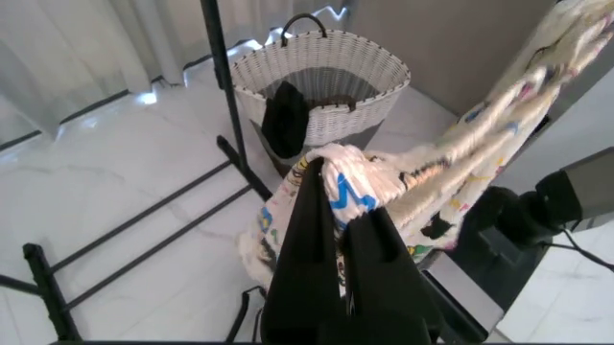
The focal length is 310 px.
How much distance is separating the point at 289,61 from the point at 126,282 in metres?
0.88

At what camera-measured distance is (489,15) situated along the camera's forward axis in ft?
3.79

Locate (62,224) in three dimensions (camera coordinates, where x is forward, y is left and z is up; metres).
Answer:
(1.068, 0.843, -0.174)

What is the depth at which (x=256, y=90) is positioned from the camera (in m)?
1.02

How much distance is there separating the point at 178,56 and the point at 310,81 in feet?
2.21

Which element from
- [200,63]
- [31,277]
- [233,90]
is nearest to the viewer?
[233,90]

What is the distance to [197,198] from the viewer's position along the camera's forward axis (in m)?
1.15

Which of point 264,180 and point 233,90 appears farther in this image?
point 264,180

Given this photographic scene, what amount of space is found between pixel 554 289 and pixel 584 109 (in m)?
0.72

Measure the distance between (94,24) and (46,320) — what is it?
103.0 centimetres

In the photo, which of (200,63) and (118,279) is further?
(200,63)

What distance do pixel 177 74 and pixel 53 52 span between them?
443 mm

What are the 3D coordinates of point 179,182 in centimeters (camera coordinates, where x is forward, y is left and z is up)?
(118.3, 47.8, -3.0)

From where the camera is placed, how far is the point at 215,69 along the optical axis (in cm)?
79.5

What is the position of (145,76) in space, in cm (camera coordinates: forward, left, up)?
(134.3, 69.7, 43.0)

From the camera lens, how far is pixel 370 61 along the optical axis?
100.2cm

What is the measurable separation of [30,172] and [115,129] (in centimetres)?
33.3

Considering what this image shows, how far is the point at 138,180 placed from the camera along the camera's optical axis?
3.866 feet

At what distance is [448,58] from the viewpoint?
1350mm

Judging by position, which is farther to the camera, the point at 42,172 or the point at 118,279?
the point at 42,172

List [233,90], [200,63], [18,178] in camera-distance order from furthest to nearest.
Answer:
[200,63]
[18,178]
[233,90]

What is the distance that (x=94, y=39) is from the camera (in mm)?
1195

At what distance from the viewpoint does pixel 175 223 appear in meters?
1.09
